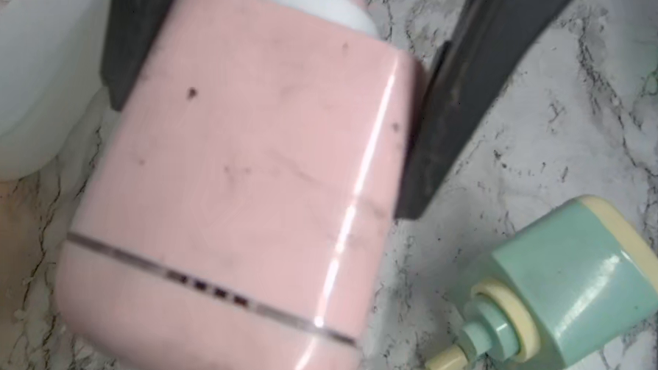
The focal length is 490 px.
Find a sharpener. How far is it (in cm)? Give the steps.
Position in the image: (239, 208)
Opposite edges: (112, 134), (391, 228)
Span in pixels = sqrt((391 - 112)^2 + (228 - 134)^2) = 294 px
Physical span: about 5.2 cm
Distance from the camera = focal length * physical span / span in pixels = 490 * 5.2 / 294 = 8.7 cm
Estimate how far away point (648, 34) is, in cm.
34.6
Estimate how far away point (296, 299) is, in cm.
7.8
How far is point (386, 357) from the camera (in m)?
0.268
